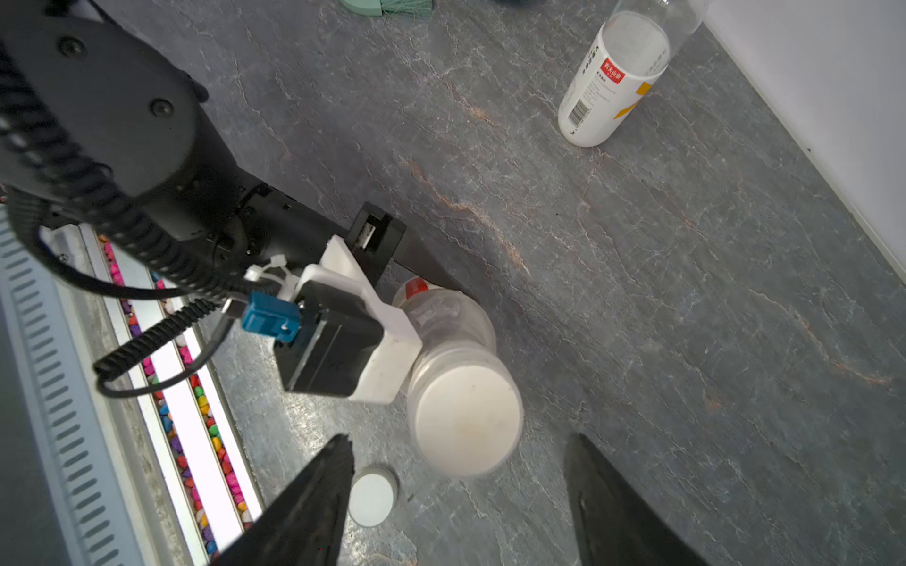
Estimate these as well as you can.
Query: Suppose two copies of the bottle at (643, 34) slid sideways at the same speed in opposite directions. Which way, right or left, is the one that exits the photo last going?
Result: Left
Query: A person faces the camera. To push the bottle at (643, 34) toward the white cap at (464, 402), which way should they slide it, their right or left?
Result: Right
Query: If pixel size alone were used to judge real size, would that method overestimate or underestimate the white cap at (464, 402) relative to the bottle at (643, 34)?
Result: Overestimate
